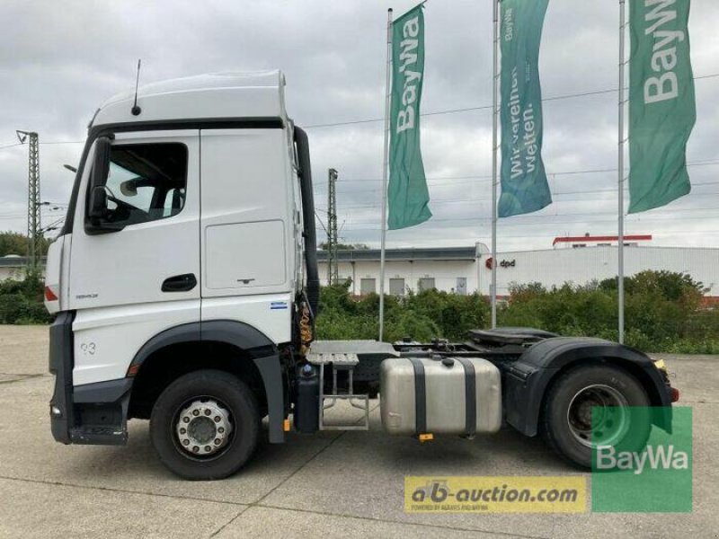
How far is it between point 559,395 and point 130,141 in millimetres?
4212

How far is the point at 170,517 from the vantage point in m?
3.85

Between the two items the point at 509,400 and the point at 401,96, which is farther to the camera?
the point at 401,96

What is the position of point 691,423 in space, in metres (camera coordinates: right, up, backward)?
(3.91, -1.82, -6.41)

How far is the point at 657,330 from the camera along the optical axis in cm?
1413

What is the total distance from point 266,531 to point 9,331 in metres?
21.4

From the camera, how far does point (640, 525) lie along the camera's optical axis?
371cm

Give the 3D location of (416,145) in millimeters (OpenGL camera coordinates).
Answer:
(1142, 2473, -10883)

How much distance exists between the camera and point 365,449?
5.48 meters

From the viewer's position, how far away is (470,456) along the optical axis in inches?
206

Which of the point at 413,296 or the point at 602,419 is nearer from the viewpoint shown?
the point at 602,419

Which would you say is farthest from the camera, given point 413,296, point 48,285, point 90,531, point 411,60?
point 413,296

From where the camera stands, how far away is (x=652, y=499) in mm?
4152

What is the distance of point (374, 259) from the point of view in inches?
2359

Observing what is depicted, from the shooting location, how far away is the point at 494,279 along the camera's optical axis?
36.1ft

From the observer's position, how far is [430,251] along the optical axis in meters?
60.3

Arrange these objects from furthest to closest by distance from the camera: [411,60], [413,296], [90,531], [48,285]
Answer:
[413,296] > [411,60] > [48,285] > [90,531]

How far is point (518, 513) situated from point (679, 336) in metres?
12.6

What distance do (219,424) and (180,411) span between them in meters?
0.35

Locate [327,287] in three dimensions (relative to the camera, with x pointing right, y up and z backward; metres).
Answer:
(-1.10, -0.63, -18.70)

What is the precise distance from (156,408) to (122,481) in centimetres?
75

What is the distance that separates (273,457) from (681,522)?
3.37 meters

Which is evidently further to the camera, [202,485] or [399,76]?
[399,76]
